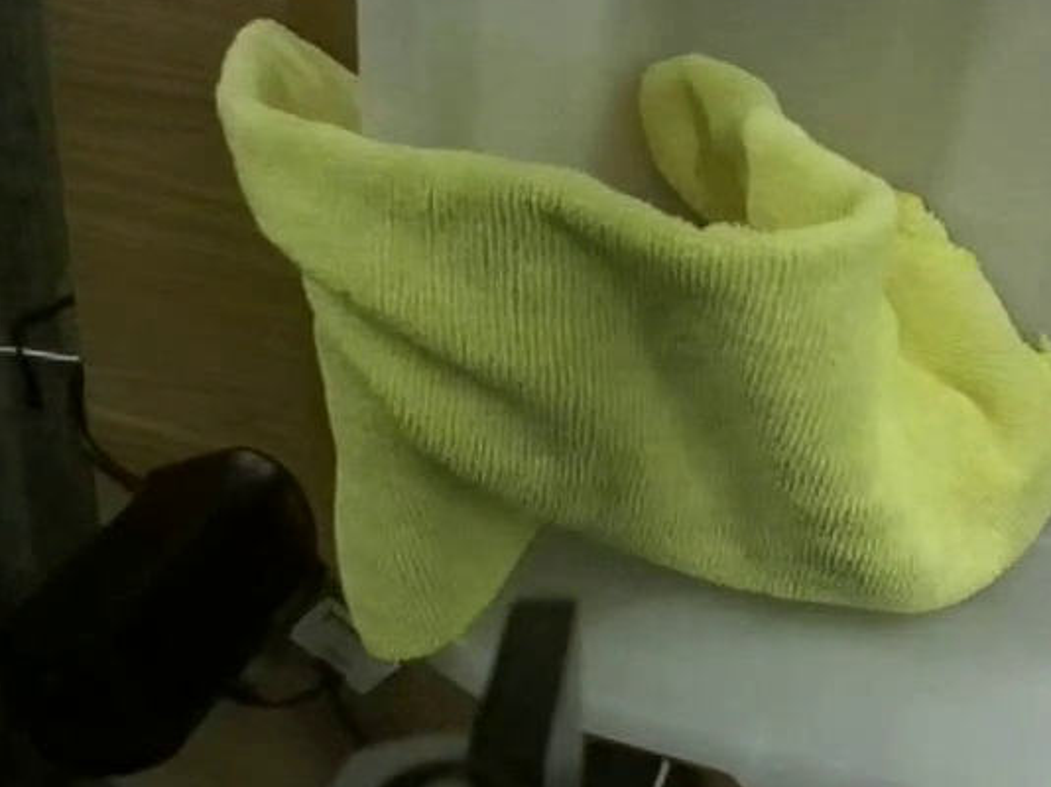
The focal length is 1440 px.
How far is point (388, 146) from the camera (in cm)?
25.7
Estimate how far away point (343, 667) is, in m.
0.839
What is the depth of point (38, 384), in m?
1.956
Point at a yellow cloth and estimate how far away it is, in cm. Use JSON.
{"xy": [693, 408], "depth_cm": 28.8}
